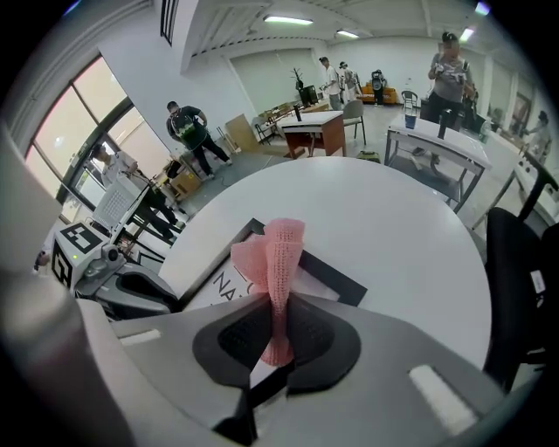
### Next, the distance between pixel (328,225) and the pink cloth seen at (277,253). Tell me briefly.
Just about 0.084 metres.

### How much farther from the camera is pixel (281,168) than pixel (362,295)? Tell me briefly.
Pixel (281,168) is farther by 0.169 metres.

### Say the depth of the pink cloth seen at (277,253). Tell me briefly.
0.092 metres from the camera.

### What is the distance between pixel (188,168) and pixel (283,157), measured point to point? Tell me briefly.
Best guess: 1.945 metres.

